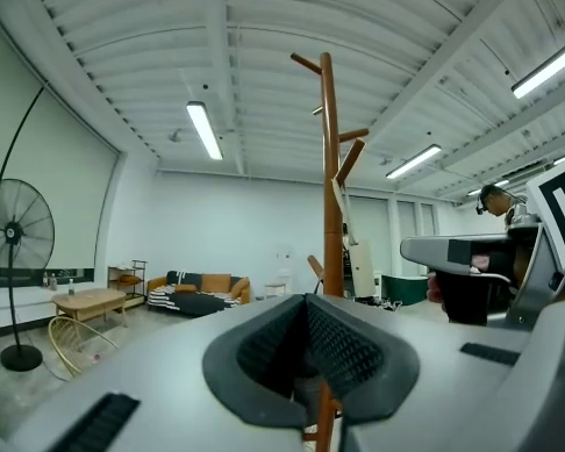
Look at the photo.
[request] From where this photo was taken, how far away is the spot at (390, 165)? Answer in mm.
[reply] Looks like 3933 millimetres.
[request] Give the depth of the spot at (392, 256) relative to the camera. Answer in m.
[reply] 5.034 metres from the camera.
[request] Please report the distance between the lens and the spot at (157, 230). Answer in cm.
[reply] The depth is 441.9 centimetres.
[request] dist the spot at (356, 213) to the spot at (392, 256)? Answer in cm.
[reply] Around 191.3 centimetres, point to point.
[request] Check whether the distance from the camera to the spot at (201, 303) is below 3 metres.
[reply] No.
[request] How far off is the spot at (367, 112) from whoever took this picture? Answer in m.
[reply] It's 2.377 metres away.
